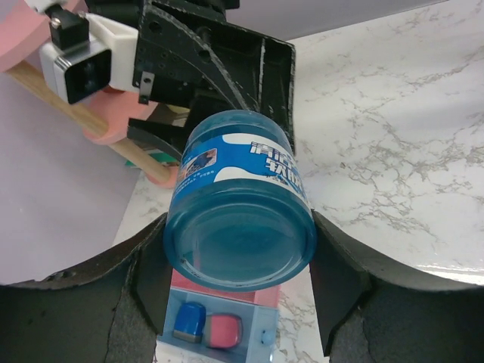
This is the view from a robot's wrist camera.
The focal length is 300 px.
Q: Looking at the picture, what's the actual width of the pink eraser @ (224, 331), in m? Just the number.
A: 0.047
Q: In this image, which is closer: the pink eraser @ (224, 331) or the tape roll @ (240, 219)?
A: tape roll
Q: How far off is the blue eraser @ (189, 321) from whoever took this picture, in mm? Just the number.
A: 453
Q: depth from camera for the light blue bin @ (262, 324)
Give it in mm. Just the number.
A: 378
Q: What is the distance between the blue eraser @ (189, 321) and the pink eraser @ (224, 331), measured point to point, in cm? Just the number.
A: 6.5
